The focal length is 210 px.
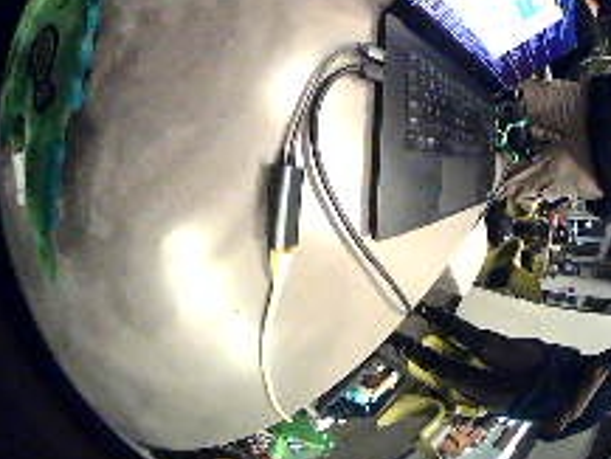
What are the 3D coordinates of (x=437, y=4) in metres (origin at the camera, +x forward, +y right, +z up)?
(0.102, 0.123, 0.229)

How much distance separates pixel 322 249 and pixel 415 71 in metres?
0.216

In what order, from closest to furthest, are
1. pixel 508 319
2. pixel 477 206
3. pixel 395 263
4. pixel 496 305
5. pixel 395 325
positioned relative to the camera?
pixel 395 263
pixel 395 325
pixel 477 206
pixel 508 319
pixel 496 305

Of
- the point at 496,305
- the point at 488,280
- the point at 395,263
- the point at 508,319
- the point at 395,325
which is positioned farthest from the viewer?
the point at 488,280

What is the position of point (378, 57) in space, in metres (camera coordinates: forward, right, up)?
(0.143, 0.059, 0.157)

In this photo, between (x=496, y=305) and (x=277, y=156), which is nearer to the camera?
(x=277, y=156)

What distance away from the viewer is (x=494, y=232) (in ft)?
5.839

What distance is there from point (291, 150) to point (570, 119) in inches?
32.19

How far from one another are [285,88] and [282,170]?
0.065m

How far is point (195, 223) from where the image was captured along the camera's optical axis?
15.1 centimetres

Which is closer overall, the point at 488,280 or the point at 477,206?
the point at 477,206

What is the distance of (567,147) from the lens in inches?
10.62

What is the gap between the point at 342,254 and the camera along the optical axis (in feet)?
0.692

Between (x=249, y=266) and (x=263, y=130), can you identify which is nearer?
(x=263, y=130)

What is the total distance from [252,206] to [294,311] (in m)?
0.104

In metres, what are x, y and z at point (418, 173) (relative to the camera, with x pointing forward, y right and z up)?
(0.208, 0.125, 0.058)

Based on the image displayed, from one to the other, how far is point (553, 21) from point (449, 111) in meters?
0.242

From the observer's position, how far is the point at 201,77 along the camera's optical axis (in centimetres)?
11.9

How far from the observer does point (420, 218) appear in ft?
0.756

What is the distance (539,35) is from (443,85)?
20.9cm

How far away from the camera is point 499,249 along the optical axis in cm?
181.1

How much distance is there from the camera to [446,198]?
0.810ft

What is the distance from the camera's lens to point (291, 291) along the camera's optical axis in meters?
0.198
